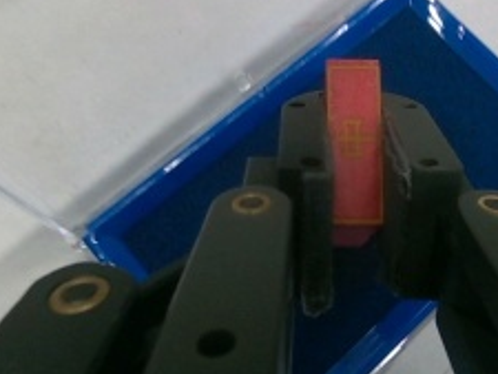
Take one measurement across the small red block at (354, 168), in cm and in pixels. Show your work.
True span: about 4.1 cm
Edges: (352, 60), (357, 243)
Span in the image = sqrt((357 - 352)^2 + (243 - 60)^2) = 183 px
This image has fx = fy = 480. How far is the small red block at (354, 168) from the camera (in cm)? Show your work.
Distance = focal length * true span / span in the image = 480 * 4.1 / 183 = 10.8 cm
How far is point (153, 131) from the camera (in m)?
0.16
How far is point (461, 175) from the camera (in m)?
0.08
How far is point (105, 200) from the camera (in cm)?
15.3
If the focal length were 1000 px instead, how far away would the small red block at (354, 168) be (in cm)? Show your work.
Distance = focal length * true span / span in the image = 1000 * 4.1 / 183 = 22.4 cm
